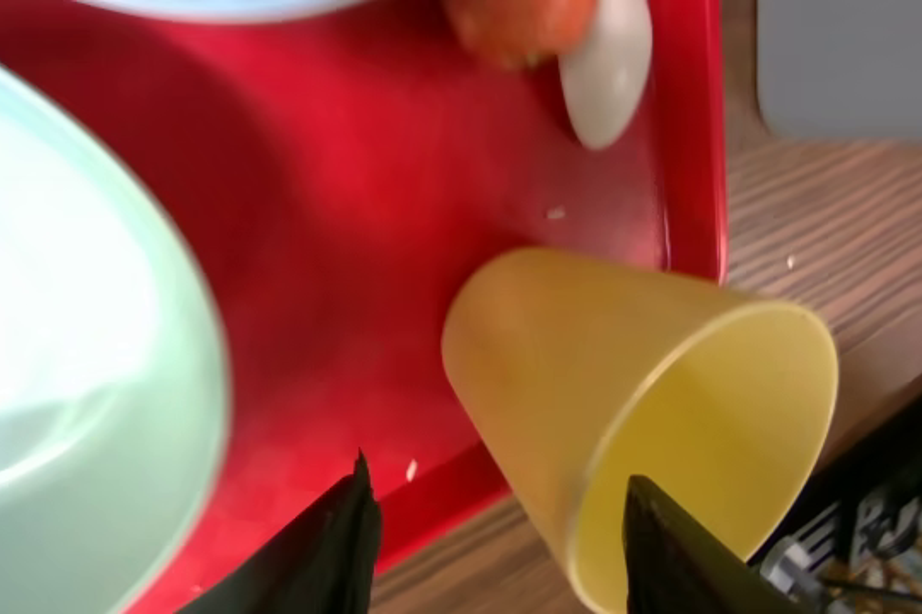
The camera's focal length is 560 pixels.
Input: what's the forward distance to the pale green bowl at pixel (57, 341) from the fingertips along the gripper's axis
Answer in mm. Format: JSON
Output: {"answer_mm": 35}
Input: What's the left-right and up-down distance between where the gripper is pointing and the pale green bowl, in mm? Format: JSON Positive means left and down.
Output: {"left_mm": 98, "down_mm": -12}
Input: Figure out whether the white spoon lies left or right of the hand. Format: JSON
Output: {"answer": "right"}
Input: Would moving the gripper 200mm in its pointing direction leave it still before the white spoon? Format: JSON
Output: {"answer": false}
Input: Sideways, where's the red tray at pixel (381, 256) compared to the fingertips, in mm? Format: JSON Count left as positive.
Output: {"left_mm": 32}
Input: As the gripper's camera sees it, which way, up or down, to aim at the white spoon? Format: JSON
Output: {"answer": "up"}
